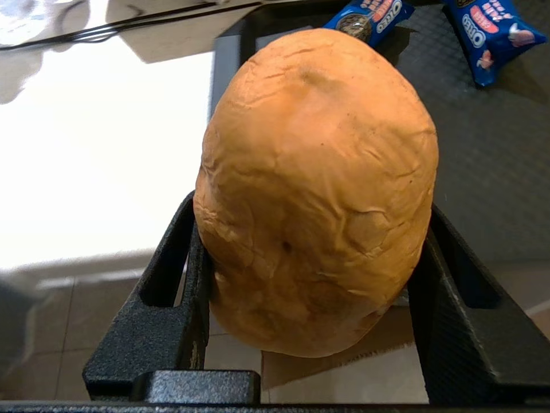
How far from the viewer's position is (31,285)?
306 millimetres

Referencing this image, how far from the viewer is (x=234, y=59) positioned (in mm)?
342

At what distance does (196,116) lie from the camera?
357 millimetres

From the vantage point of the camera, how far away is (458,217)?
0.28m

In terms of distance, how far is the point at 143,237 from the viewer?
31.0 cm

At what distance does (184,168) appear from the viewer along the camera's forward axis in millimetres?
333

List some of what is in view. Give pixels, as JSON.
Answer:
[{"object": "floor", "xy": [51, 155]}, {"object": "bun", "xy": [314, 189]}]
